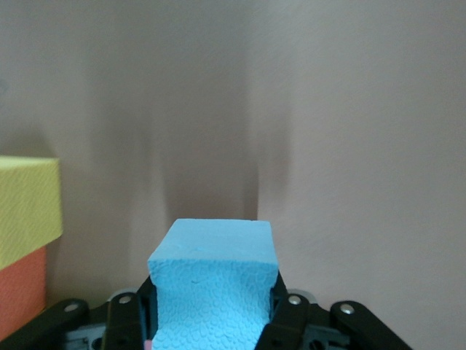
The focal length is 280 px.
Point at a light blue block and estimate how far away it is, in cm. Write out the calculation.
Pixel: (214, 267)
Endpoints: (155, 284), (273, 284)
Size in the image = 273 − 155 = 118 px
Physical size ≈ 5.3 cm
Depth = focal length × physical size ÷ size in the image = 280 × 5.3 ÷ 118 = 12.6 cm
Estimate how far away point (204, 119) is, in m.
0.20
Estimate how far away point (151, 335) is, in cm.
12.3
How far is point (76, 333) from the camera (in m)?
0.10
